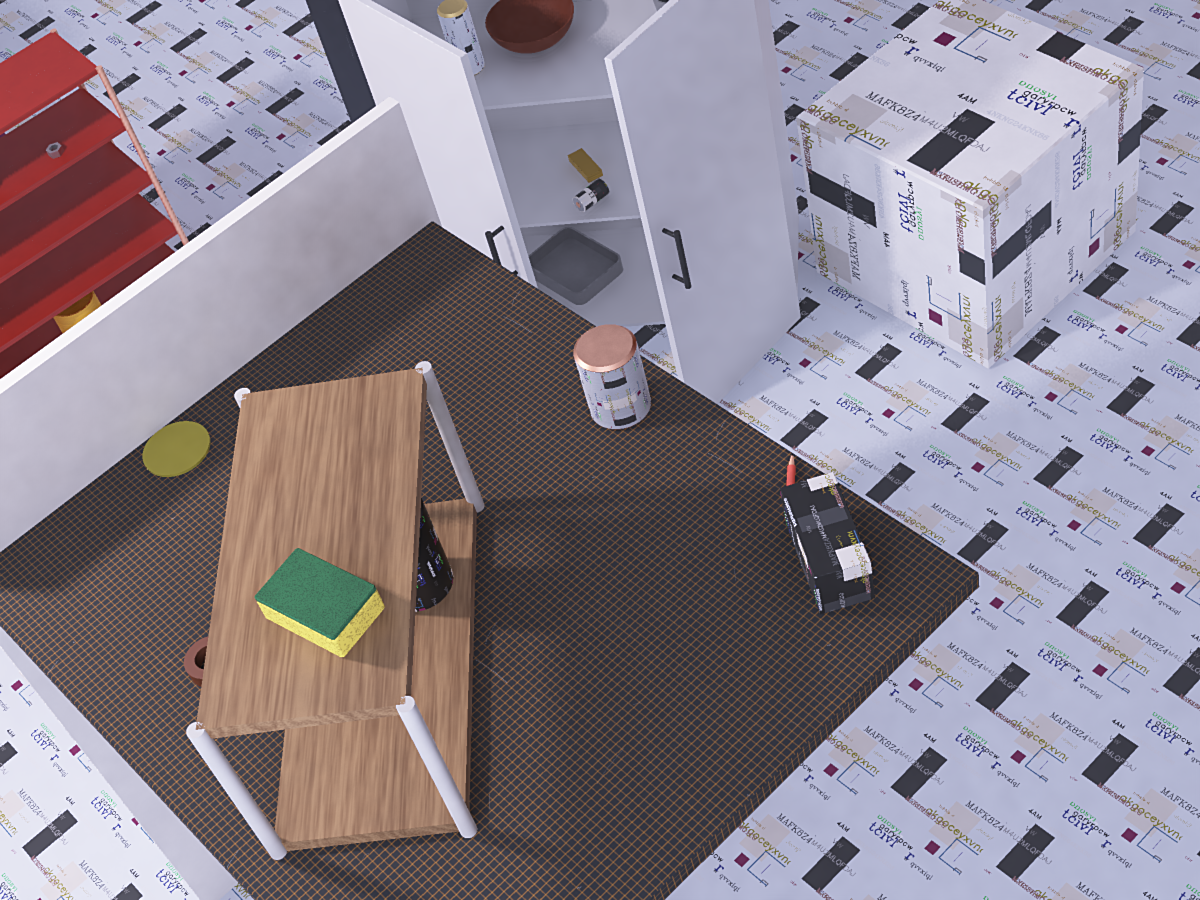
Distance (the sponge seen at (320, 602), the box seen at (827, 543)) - 0.54 m
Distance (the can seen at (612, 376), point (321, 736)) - 0.52 m
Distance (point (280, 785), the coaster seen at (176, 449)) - 0.54 m
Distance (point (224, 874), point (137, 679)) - 0.89 m
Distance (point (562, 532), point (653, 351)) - 1.40 m
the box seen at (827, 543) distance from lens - 1.89 m
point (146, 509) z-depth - 2.20 m
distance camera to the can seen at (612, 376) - 2.06 m
